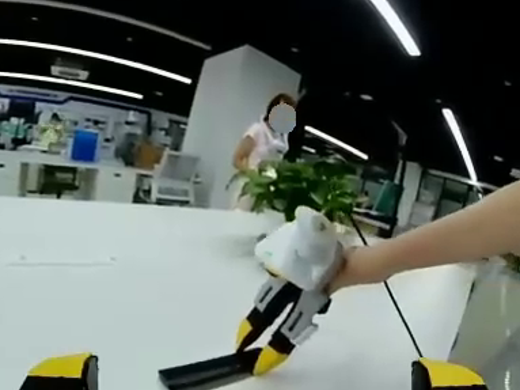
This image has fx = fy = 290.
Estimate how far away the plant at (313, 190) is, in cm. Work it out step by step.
Actual size ≈ 33.1 cm
Opposite edges: (242, 190), (355, 190)
Size in the image = 355 − 242 = 113 px
Distance = focal length × actual size ÷ size in the image = 290 × 33.1 ÷ 113 = 84.9 cm
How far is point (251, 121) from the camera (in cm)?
301.4
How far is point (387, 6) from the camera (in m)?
1.460
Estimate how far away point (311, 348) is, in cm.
40.9
